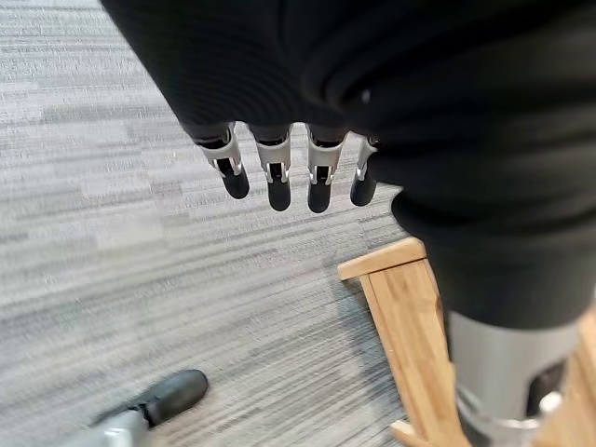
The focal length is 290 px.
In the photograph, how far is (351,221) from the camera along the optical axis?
72.5 cm

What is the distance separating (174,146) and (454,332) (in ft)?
2.12

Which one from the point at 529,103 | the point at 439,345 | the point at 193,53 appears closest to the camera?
the point at 529,103

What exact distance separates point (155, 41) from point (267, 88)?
0.080ft

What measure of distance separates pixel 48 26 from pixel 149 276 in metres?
0.53

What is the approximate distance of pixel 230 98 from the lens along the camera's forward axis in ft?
0.24

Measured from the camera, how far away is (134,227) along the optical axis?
0.55 metres

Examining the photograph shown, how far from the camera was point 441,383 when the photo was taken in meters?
0.48

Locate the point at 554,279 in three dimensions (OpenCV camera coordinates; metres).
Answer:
(0.045, 0.007, 0.051)

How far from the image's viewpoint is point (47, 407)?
1.459 ft

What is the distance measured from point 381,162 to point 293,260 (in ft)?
1.92

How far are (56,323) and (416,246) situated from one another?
0.60m

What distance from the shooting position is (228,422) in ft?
1.75

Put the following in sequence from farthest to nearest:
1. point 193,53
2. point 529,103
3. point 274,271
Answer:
point 274,271 → point 193,53 → point 529,103

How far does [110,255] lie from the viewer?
522 mm

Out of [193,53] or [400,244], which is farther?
[400,244]

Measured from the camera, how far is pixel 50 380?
455 millimetres

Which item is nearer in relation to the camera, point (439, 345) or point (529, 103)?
point (529, 103)

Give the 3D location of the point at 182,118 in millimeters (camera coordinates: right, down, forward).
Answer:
(-36, -37, 87)

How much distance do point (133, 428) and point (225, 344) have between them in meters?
0.18

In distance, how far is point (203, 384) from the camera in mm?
516

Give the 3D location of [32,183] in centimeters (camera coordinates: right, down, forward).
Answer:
(-47.5, -10.0, 50.3)

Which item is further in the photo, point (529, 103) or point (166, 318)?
point (166, 318)
